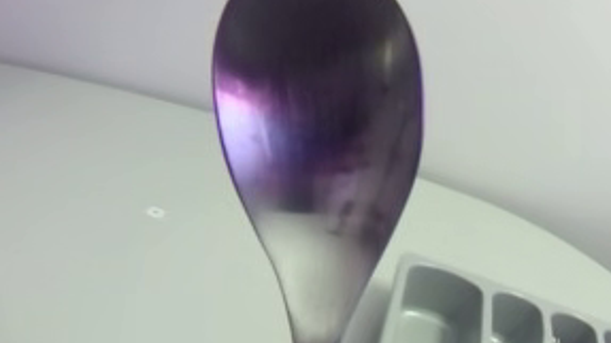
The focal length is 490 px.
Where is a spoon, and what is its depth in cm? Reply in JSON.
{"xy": [314, 45], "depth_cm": 7.4}
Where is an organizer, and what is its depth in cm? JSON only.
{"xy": [465, 341], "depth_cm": 42.2}
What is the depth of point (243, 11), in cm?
7.3
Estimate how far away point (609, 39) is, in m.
0.522
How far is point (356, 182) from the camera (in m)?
0.083
